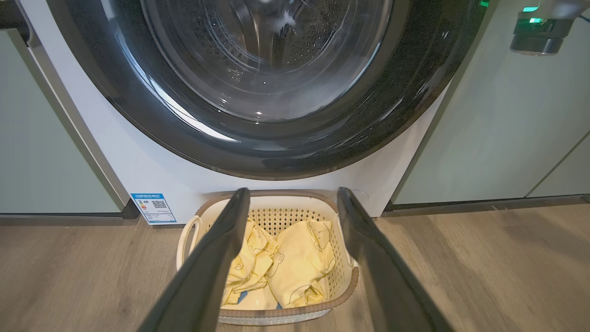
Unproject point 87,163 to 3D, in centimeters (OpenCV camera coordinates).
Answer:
(-39.1, 0.6, 41.6)

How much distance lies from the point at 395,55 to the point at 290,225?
1.373 feet

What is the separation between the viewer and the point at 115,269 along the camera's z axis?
509 mm

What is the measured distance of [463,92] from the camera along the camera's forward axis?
0.372 metres

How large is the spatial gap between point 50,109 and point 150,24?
228 mm

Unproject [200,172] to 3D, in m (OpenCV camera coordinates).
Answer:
(-0.185, 0.024, 0.448)

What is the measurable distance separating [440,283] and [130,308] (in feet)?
2.223

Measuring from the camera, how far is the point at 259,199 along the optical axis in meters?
0.500

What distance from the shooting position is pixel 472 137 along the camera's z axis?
443mm

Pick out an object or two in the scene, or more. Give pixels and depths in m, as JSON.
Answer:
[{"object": "white washing machine", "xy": [152, 170], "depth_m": 0.435}, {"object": "cream basket", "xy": [276, 314], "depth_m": 0.315}, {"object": "blue label sticker", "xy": [153, 209], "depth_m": 0.519}, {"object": "glossy black washing machine door", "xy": [323, 147], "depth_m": 0.366}]

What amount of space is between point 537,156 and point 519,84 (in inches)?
10.44

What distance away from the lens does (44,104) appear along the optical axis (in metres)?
0.330

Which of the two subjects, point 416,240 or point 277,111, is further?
point 416,240

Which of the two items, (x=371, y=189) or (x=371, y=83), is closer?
(x=371, y=83)

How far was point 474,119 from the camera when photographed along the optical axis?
0.412 meters

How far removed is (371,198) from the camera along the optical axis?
547 millimetres

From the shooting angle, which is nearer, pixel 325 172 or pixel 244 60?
pixel 244 60

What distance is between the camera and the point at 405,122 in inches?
12.87
